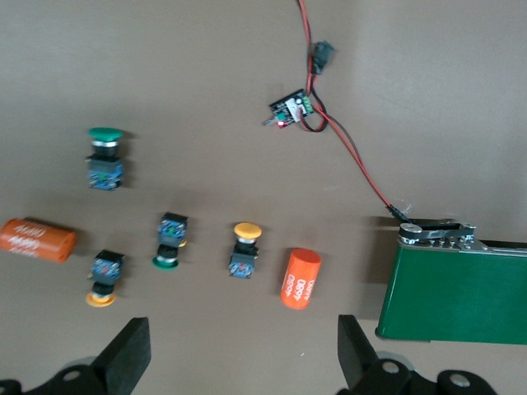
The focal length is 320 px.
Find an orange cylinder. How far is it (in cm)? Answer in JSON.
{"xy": [26, 238], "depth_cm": 43.5}
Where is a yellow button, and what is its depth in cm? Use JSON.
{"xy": [248, 230], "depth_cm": 45.8}
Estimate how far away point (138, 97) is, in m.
0.416
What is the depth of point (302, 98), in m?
0.415
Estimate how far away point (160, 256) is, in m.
0.460
